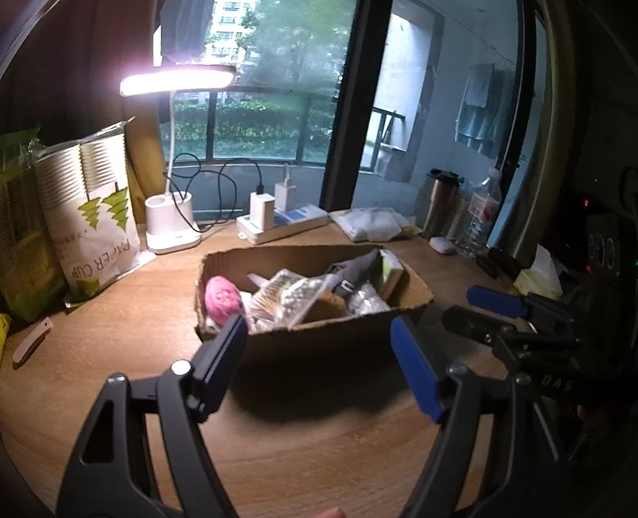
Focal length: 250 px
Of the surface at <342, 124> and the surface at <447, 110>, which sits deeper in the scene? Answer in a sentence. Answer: That would be the surface at <447, 110>.
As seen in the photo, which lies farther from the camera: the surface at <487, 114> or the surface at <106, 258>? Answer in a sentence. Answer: The surface at <487, 114> sits farther back.
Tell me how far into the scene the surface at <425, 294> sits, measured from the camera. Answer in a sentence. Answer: The depth is 11.1 inches.
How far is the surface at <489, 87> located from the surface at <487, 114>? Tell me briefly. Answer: ~8.4 inches
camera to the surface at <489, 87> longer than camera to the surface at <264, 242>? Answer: Yes
